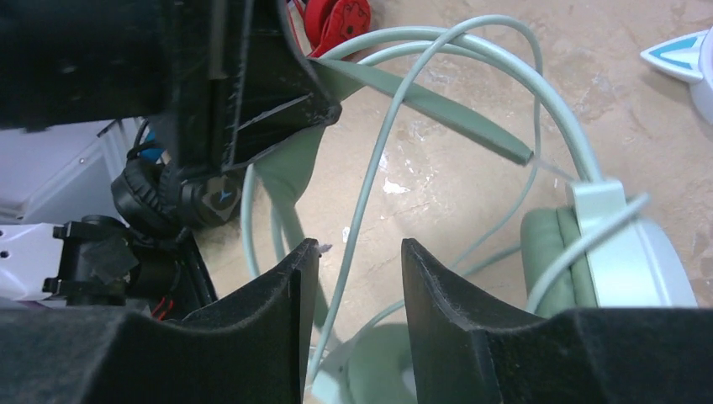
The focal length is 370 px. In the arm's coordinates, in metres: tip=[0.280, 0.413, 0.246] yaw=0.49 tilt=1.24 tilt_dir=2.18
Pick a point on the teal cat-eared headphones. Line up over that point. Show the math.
Teal cat-eared headphones: at (595, 248)
Going straight down, the gripper lands at: (442, 294)
Gap right in the image ~ 0.084 m
Gap up in the image ~ -0.008 m (as if seen from straight overhead; perspective puts the point's pixel above the landing spot)
Image right, in the arm's axes = (cos(yaw), sin(yaw)) = (cos(0.49), sin(0.49)) = (0.882, 0.471)
Image up, in the arm's axes = (-sin(yaw), cos(yaw)) = (-0.471, 0.882)
Move = gap right * image right + gap up * image up = 0.084 * (0.882, 0.471) + (-0.008) * (-0.471, 0.882) = (0.078, 0.033) m
Target = tip + move = (0.280, 0.413) + (0.078, 0.033) = (0.358, 0.446) m
Distance to move = sqrt(0.078**2 + 0.033**2) = 0.085 m
Lined up before moving (within 0.02 m)? 0.085 >= 0.02, so no
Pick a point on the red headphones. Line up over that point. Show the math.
Red headphones: at (337, 18)
Going straight down, the gripper lands at: (442, 294)
Gap right in the image ~ -0.081 m
Gap up in the image ~ 0.292 m
Image right, in the arm's axes = (cos(yaw), sin(yaw)) = (cos(0.49), sin(0.49)) = (0.882, 0.471)
Image up, in the arm's axes = (-sin(yaw), cos(yaw)) = (-0.471, 0.882)
Move = gap right * image right + gap up * image up = -0.081 * (0.882, 0.471) + 0.292 * (-0.471, 0.882) = (-0.209, 0.219) m
Target = tip + move = (0.280, 0.413) + (-0.209, 0.219) = (0.071, 0.632) m
Distance to move = sqrt((-0.209)**2 + 0.219**2) = 0.303 m
Lined up before moving (within 0.02 m)? 0.303 >= 0.02, so no
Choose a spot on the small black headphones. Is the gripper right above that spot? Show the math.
Small black headphones: at (166, 205)
Going straight down, the gripper lands at: (442, 294)
Gap right in the image ~ -0.270 m
Gap up in the image ~ 0.093 m
Image right, in the arm's axes = (cos(yaw), sin(yaw)) = (cos(0.49), sin(0.49)) = (0.882, 0.471)
Image up, in the arm's axes = (-sin(yaw), cos(yaw)) = (-0.471, 0.882)
Move = gap right * image right + gap up * image up = -0.270 * (0.882, 0.471) + 0.093 * (-0.471, 0.882) = (-0.282, -0.045) m
Target = tip + move = (0.280, 0.413) + (-0.282, -0.045) = (-0.002, 0.368) m
Distance to move = sqrt((-0.282)**2 + (-0.045)**2) = 0.286 m
Lined up (within 0.02 m)? 0.286 >= 0.02, so no
